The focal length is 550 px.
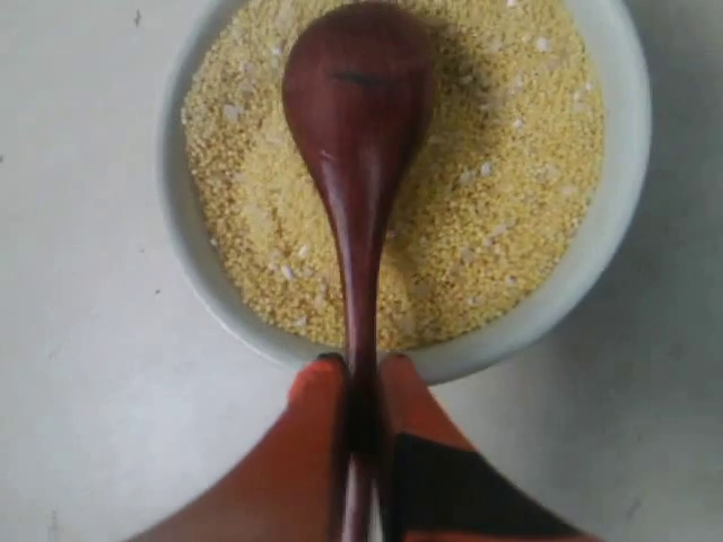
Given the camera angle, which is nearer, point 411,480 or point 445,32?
point 411,480

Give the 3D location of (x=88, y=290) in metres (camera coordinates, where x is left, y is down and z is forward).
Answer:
(0.107, 0.018, 0.222)

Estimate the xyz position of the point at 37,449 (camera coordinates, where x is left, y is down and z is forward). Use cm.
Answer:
(12.7, 8.0, 22.2)

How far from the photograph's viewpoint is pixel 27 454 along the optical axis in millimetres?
223

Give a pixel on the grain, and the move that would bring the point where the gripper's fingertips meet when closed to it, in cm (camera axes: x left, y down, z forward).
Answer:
(508, 204), offset (-3.7, -4.2, 2.3)

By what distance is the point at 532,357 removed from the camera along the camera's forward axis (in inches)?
6.94

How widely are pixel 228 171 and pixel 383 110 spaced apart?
57 mm

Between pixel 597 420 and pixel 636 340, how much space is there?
0.089 ft

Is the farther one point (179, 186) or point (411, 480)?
point (179, 186)

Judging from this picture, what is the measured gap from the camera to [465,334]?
138 mm

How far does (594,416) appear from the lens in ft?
0.558

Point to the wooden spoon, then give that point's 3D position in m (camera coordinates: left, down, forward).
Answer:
(356, 171), at (0.001, -0.017, 0.122)

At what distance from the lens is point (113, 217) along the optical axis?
0.222 m

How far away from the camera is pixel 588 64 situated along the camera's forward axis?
0.447 feet

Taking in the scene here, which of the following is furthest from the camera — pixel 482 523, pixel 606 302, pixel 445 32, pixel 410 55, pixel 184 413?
pixel 184 413

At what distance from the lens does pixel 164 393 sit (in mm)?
209

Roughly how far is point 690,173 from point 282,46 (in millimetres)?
127

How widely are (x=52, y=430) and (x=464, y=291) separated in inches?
7.00

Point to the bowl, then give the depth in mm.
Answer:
(620,226), 123 mm

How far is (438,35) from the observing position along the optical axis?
0.500ft
